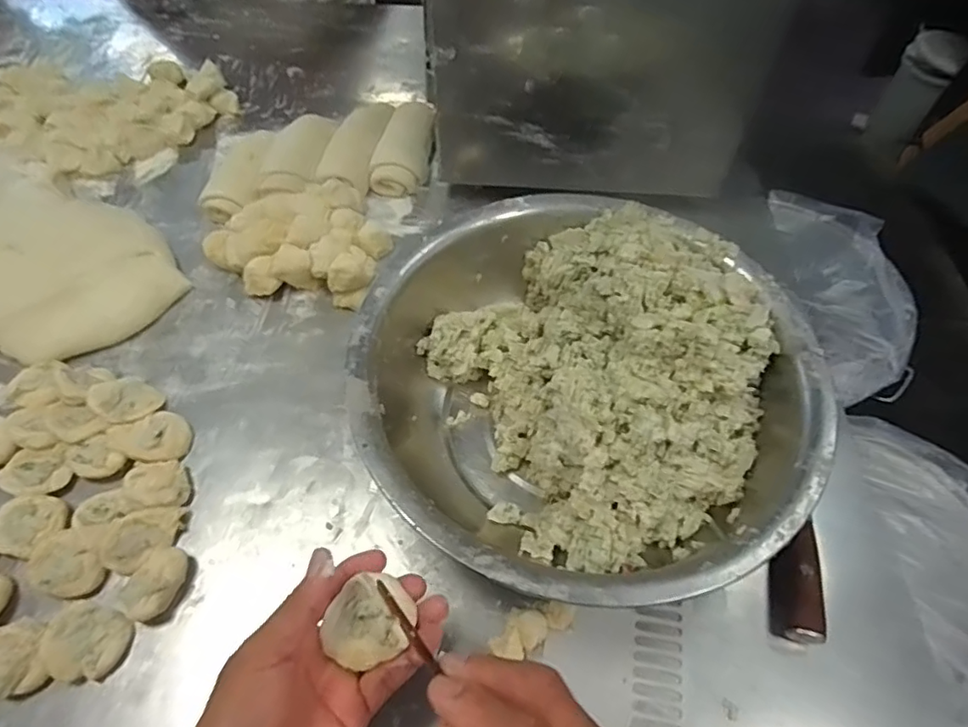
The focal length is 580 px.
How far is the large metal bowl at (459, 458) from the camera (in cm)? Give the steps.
Opposite edges: (345, 404), (838, 404)
Physical size ≈ 45.2 cm
Apparent size = 838 − 345 = 493 px
Depth = focal length × physical size ÷ apparent size = 580 × 45.2 ÷ 493 = 53.2 cm
